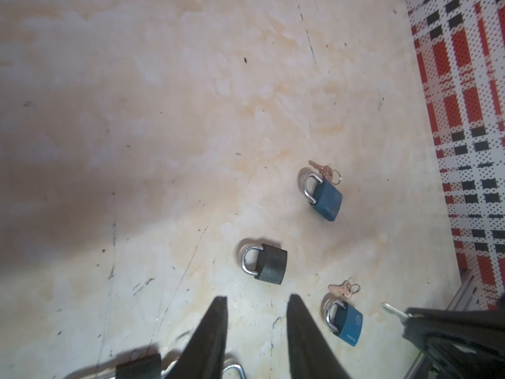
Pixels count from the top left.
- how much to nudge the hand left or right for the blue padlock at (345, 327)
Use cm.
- Right 10.6 cm
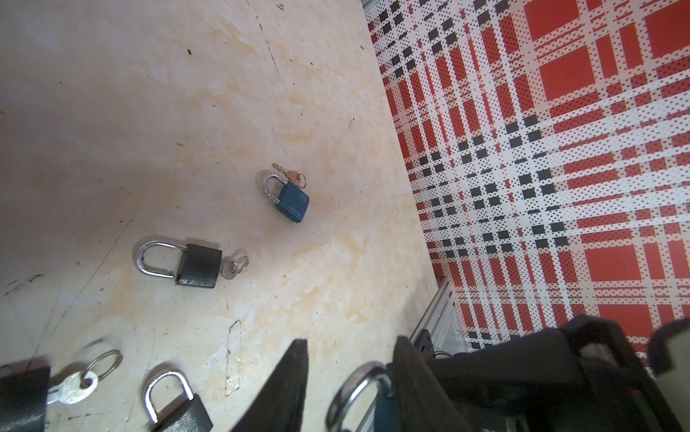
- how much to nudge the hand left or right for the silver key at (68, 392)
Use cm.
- Left 16.8 cm
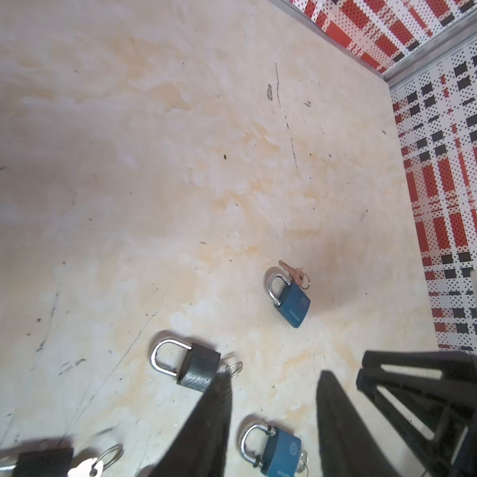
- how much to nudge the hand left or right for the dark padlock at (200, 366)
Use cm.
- Left 6.0 cm
